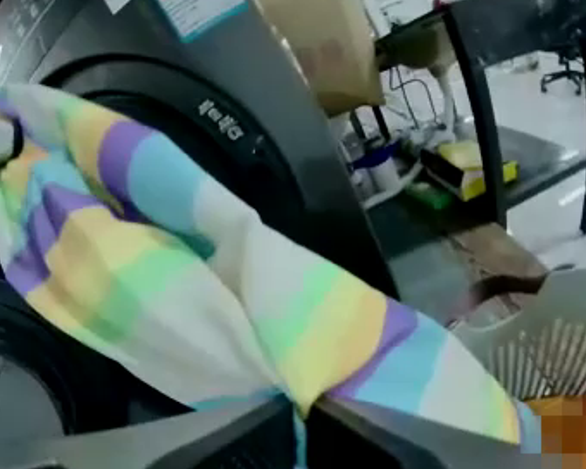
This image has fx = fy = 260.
**How far away from the viewer does the spot at (x=367, y=33) sit?**
71.7 cm

**Who's closer to the camera, the spot at (x=524, y=112) or the spot at (x=385, y=147)?**
the spot at (x=385, y=147)

**Which is nearer to us in this shot, the spot at (x=511, y=85) or the spot at (x=490, y=130)?**
the spot at (x=490, y=130)

**Where along the depth axis is the spot at (x=417, y=283), counting from the camera?**
60.8 cm

**The spot at (x=390, y=75) closer than 200 cm to the lens? Write 1 for yes and 0 for no.**
1

**Taking depth into account, what's the distance between the spot at (x=524, y=112) and the spot at (x=511, y=85)?**
97.7 cm

